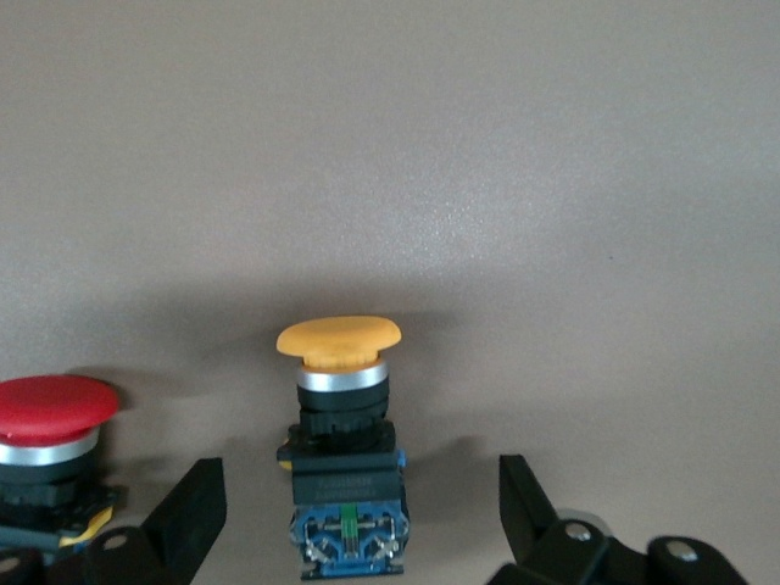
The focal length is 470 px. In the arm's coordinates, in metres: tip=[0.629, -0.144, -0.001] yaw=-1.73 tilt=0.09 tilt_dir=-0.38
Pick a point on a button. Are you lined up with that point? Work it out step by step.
Button: pixel (338, 354)
Going straight down, the gripper lands at: (361, 466)
Gap right in the image ≈ -0.006 m
Gap up in the image ≈ 0.040 m
Image right, in the arm's axes = (cos(yaw), sin(yaw)) = (cos(-1.73), sin(-1.73)) = (-0.159, -0.987)
Image up, in the arm's axes = (-sin(yaw), cos(yaw)) = (0.987, -0.159)
Move = gap right · image right + gap up · image up = -0.006 · (-0.159, -0.987) + 0.040 · (0.987, -0.159) = (0.040, 0.000) m
Target = tip + move = (0.629, -0.144) + (0.040, 0.000) = (0.669, -0.144) m
Length of the move = √(0.040² + 0.000²) = 0.040 m
Lined up (within 0.02 m)? 0.040 ≥ 0.02, so no
